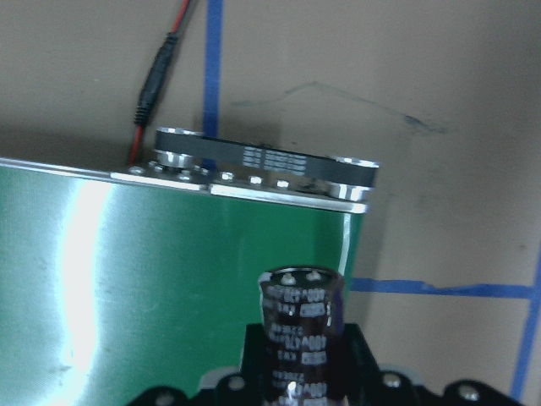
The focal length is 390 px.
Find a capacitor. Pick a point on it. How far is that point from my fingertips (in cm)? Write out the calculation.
Where the fingertips would meet: pixel (302, 347), depth ~ 16.0 cm
Capacitor: pixel (301, 296), depth ~ 13.9 cm
Ahead = object depth - fingertip depth = 13.9 - 16.0 = -2.1 cm
Right of the fingertips ~ -0.2 cm
Down from the fingertips ~ -2.6 cm
Distance = sqrt(ahead**2 + right**2 + down**2) = sqrt((-2.1)**2 + (-0.2)**2 + (-2.6)**2) = 3.3 cm
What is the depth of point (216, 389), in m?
0.11
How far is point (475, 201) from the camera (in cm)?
27.0
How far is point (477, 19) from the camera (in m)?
0.25
